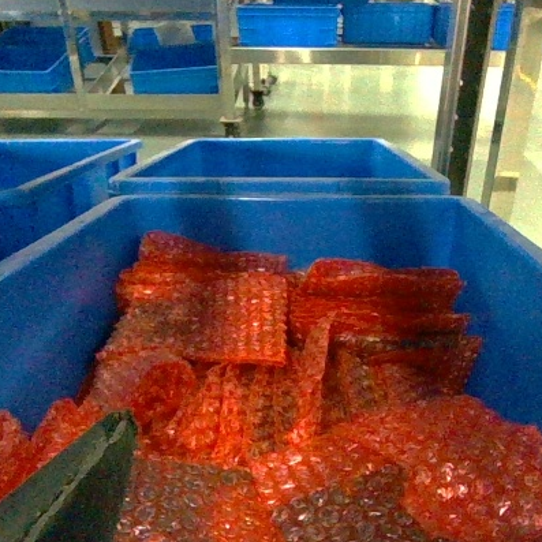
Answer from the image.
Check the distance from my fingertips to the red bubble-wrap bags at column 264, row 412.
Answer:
24.5 cm.
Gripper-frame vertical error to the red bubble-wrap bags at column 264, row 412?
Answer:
Down 16.0 cm.
